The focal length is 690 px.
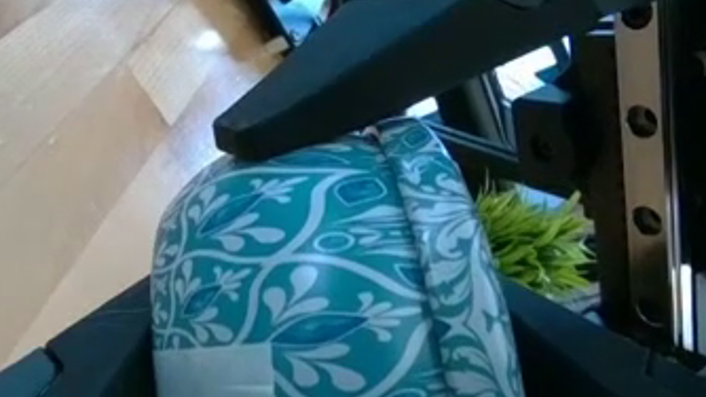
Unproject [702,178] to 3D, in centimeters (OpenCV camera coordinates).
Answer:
(6.8, -0.4, 14.6)

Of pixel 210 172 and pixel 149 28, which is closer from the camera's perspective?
pixel 210 172

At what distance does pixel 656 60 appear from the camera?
0.14m

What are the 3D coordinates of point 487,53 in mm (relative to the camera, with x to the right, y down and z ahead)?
(19, -21, 100)

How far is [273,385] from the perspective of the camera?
7.4 centimetres

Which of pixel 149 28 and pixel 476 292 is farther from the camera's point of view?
pixel 149 28

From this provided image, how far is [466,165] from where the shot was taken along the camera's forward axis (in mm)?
595

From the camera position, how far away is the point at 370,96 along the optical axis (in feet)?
0.31

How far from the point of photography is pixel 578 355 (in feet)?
0.26

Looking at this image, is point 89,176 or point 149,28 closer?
point 89,176

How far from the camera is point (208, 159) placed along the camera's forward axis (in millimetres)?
408

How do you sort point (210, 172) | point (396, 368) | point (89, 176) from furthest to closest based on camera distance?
point (89, 176), point (210, 172), point (396, 368)

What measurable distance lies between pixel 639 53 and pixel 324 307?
0.304 feet

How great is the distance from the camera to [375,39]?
9.7 centimetres

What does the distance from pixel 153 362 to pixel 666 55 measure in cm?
10.8

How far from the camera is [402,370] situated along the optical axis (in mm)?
74

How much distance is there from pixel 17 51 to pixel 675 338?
27.7 centimetres

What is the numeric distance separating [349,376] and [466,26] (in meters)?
0.05

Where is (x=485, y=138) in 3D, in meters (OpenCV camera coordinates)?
(0.110, -0.052, 0.606)

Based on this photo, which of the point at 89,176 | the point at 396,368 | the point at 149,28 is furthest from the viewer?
the point at 149,28

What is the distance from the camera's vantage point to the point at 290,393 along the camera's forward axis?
7.4cm

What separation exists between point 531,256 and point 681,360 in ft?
1.33

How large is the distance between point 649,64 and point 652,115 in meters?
0.01
